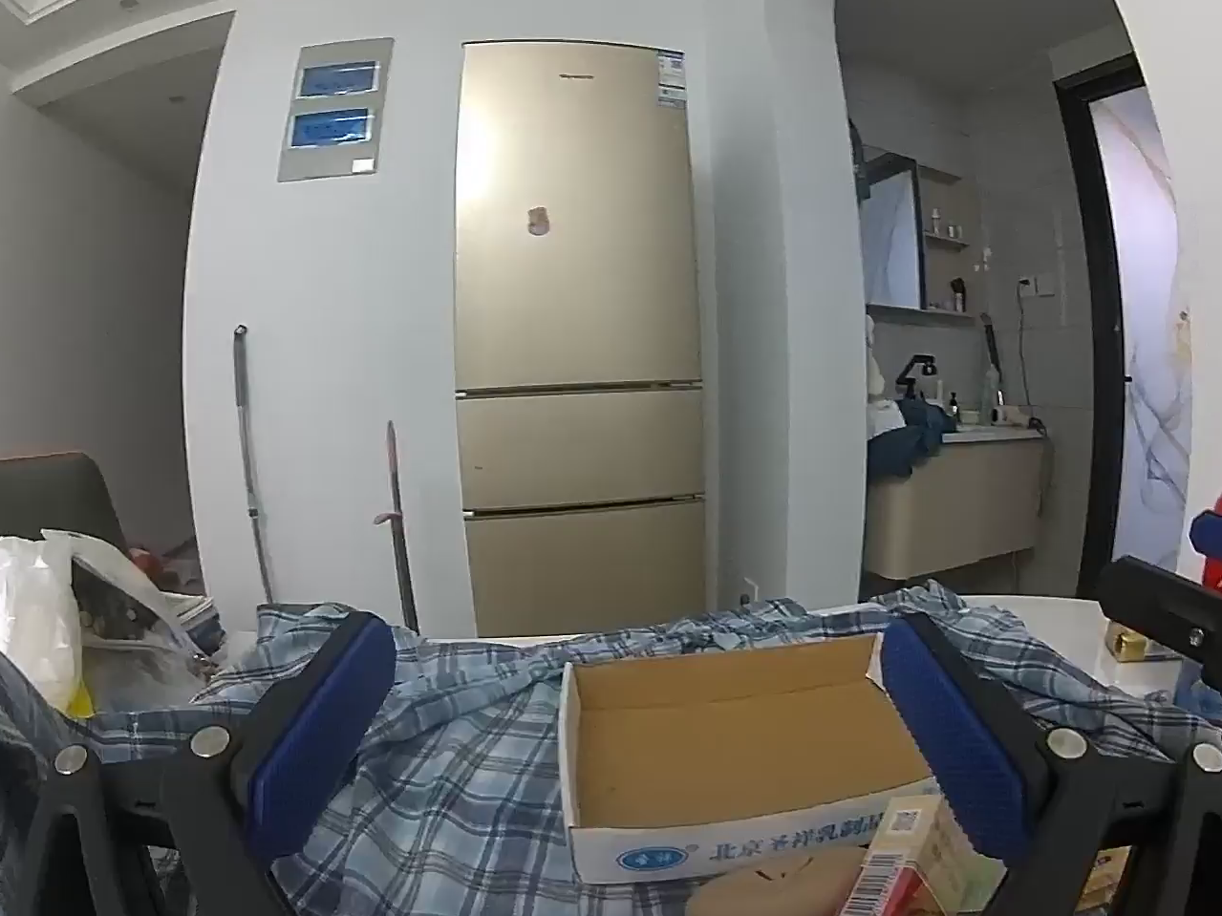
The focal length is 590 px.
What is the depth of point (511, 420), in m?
1.183
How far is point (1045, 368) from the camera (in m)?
1.819
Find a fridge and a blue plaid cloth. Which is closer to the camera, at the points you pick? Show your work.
Fridge: at (578, 368), depth ≈ 120.6 cm
Blue plaid cloth: at (435, 868), depth ≈ 22.1 cm
Comparison: 22.1 < 120.6
Closer: blue plaid cloth
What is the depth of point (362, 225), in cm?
151.0
